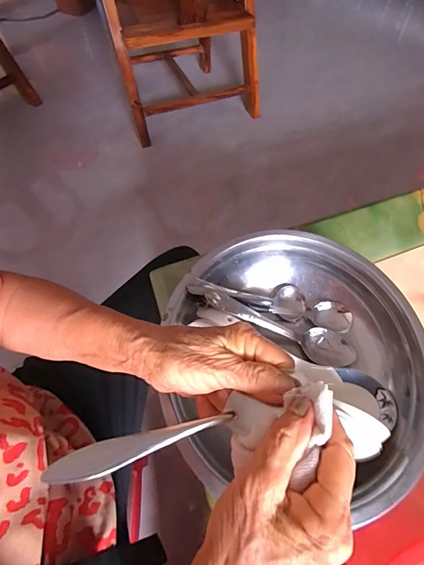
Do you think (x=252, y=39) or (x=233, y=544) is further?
(x=252, y=39)

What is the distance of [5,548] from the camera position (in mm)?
293

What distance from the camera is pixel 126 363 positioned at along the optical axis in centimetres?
28.7

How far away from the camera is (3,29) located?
1.75 meters

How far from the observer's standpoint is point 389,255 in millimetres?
458

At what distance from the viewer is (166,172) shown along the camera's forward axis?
4.161 ft

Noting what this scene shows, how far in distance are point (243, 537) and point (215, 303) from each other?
206mm

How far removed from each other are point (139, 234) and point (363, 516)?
3.169 feet

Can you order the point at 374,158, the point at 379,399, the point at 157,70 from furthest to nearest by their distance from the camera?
the point at 157,70
the point at 374,158
the point at 379,399

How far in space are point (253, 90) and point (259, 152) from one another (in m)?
0.27

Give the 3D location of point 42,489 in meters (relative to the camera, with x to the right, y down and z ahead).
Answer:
(-0.134, 0.156, 0.330)

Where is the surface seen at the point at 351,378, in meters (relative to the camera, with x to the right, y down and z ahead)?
(0.151, 0.092, 0.372)

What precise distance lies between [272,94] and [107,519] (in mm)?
1470

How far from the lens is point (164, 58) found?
133.4 centimetres

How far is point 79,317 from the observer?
0.988 ft

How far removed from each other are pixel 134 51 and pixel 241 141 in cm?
62.2

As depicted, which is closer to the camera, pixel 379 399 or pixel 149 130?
pixel 379 399

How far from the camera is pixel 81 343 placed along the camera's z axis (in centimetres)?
30.2

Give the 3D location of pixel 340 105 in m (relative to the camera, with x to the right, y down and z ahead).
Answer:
(0.601, -0.829, 1.332)

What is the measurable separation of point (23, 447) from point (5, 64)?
149.4 cm

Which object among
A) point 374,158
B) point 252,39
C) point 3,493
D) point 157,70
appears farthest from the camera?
point 157,70

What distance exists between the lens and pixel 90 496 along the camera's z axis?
1.342 feet

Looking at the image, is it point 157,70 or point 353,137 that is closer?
point 353,137
